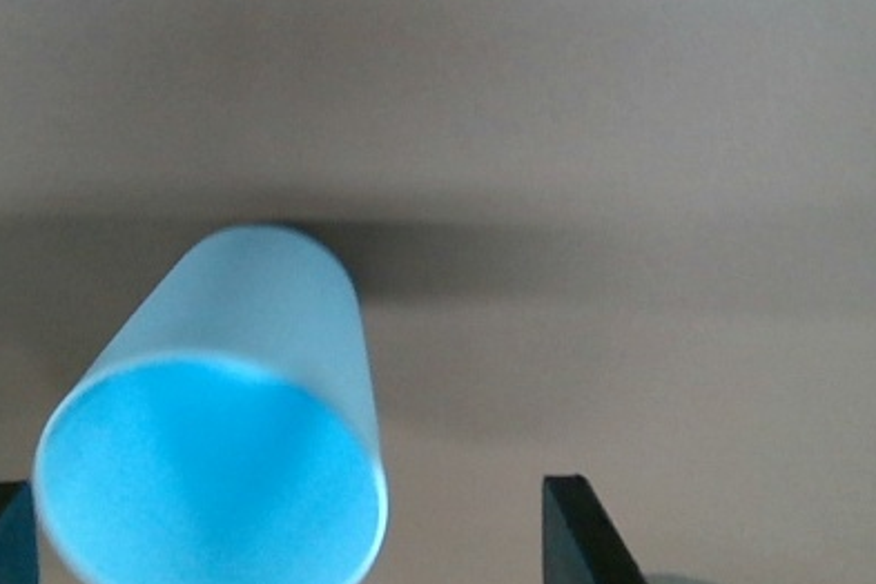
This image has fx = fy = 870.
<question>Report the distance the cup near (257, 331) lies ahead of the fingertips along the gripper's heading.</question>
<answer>26 mm</answer>
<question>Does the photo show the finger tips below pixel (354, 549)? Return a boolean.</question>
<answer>false</answer>
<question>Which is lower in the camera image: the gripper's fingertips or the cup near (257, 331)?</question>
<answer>the gripper's fingertips</answer>
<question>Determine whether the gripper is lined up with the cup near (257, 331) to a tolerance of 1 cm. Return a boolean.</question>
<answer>false</answer>
